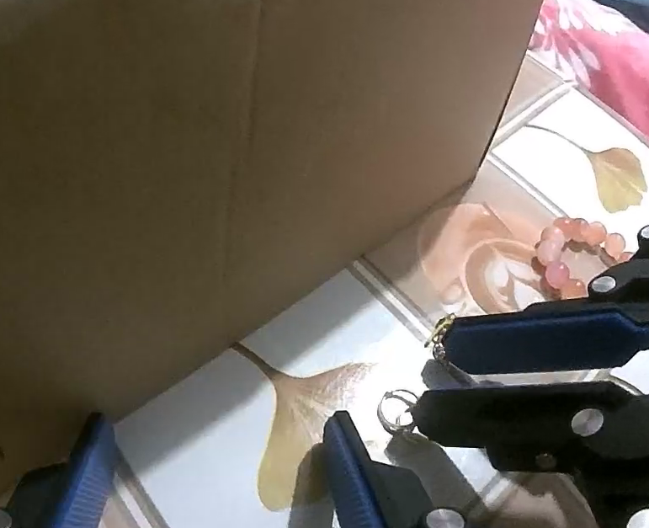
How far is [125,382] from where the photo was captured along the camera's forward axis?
12.3cm

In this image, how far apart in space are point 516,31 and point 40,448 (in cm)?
19.9

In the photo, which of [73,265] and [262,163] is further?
[262,163]

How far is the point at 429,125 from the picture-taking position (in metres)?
0.154

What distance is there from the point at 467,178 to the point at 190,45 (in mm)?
174

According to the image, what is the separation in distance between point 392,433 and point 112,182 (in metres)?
0.110

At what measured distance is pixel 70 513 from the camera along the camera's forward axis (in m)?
0.079

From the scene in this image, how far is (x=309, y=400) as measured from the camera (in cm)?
15.0

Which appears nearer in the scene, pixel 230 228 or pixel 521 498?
pixel 230 228

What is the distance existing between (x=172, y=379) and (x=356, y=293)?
6.9 centimetres

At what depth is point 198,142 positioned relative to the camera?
85 mm

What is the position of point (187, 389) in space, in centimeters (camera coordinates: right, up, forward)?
(-3.9, -3.7, 14.4)

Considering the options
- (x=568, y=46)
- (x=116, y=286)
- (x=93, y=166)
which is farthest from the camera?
(x=568, y=46)

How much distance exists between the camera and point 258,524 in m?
0.123

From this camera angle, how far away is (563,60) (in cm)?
33.4

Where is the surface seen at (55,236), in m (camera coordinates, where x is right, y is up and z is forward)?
(-0.042, 0.005, 0.074)

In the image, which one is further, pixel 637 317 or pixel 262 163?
pixel 637 317

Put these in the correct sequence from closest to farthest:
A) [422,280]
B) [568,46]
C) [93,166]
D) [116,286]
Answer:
[93,166] < [116,286] < [422,280] < [568,46]

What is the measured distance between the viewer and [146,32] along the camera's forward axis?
62 millimetres

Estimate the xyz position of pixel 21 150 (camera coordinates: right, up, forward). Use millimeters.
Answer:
(-39, 16, 59)

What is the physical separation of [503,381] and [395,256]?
2.37 inches

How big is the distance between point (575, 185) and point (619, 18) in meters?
0.271

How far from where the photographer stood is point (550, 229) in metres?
0.210
